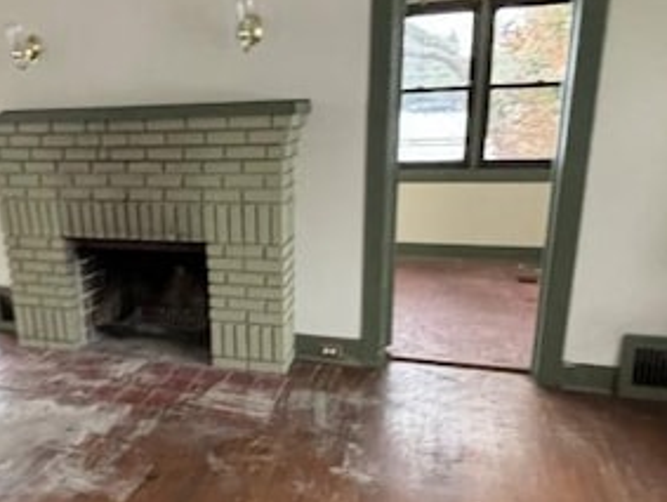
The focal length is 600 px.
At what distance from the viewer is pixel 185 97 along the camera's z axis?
11.1ft

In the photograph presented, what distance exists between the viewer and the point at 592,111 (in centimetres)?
310

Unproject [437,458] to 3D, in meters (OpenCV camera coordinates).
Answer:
(0.41, 0.90, 2.67)

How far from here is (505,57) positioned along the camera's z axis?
5.57 meters

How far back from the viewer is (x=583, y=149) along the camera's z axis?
3135 millimetres

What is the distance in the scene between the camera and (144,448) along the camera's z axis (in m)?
2.57

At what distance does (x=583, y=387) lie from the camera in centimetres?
337

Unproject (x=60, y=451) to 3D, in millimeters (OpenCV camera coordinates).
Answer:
(-1248, 914, 2500)

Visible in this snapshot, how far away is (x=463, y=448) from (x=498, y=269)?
3043 millimetres

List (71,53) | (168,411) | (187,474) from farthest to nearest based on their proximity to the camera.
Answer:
1. (71,53)
2. (168,411)
3. (187,474)

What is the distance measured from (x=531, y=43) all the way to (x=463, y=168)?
3.65 feet

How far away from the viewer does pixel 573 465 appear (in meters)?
2.69

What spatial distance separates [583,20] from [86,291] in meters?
3.04

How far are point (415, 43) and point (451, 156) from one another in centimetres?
104

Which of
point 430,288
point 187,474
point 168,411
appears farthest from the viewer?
point 430,288

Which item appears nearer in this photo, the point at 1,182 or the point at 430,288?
the point at 1,182

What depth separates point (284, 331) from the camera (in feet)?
11.1

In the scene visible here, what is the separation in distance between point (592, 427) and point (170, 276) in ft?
8.23

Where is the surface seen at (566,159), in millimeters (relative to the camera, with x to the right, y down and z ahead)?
(1049, -418, 3164)

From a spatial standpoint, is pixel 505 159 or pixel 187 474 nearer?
pixel 187 474

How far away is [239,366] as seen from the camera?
3437 mm

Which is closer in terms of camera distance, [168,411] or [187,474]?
[187,474]

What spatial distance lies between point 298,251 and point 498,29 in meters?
3.14
